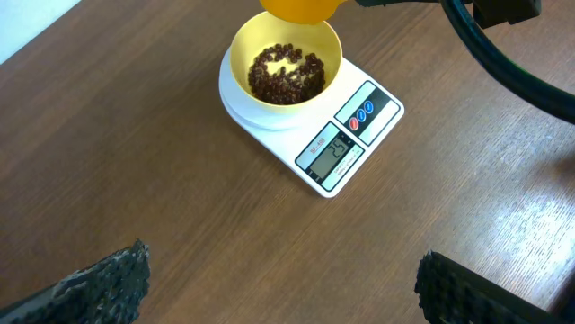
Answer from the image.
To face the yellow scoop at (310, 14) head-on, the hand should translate 20 mm to the right and 76 mm up.
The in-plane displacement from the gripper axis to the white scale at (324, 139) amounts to 44 mm to the right and 56 mm down.
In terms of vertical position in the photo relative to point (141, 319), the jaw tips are further up.
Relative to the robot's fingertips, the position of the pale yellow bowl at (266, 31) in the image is higher.
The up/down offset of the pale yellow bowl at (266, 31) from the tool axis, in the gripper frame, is 59 mm up.
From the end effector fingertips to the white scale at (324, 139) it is 264 mm.
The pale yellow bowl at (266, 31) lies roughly 308 mm from the fingertips.
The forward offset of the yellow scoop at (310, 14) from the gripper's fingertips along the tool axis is 213 mm.
